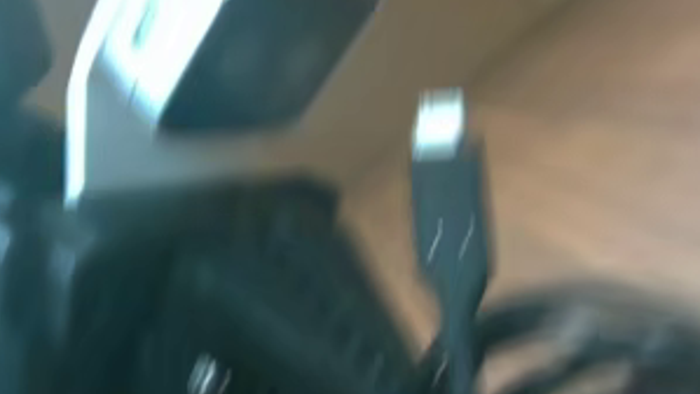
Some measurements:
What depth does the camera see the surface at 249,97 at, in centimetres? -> From the lens, the surface at 249,97 is about 15.3 cm away.
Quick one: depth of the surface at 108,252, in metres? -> From the viewpoint of this photo, the surface at 108,252 is 0.138 m away.
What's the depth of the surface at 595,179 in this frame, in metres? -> In camera coordinates, the surface at 595,179 has a depth of 0.618 m.
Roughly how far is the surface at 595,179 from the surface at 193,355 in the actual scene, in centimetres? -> From the surface at 595,179 to the surface at 193,355 it is 52.2 cm.
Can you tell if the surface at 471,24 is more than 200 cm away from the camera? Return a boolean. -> false
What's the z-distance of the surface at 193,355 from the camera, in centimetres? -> The range from the camera to the surface at 193,355 is 14.9 cm.
